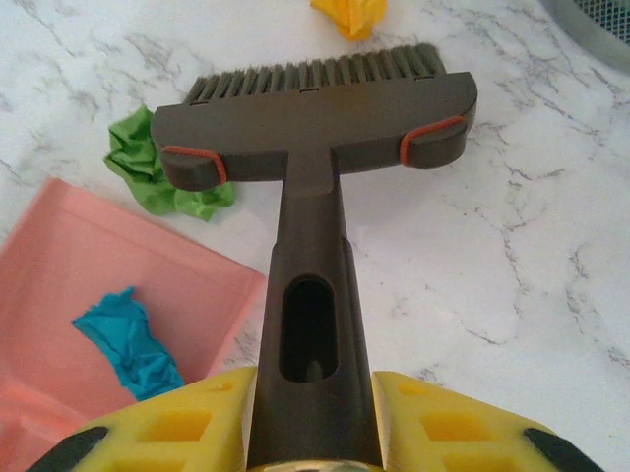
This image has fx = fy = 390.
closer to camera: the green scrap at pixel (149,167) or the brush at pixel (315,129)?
The brush
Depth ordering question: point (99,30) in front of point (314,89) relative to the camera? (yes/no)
No
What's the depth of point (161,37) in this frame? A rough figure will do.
About 25 centimetres
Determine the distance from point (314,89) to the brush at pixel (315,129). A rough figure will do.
About 3 centimetres
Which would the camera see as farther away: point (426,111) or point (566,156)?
Point (566,156)
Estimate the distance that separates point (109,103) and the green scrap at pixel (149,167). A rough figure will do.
About 8 centimetres
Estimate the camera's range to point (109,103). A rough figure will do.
About 25 centimetres
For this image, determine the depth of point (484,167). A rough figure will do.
About 22 centimetres
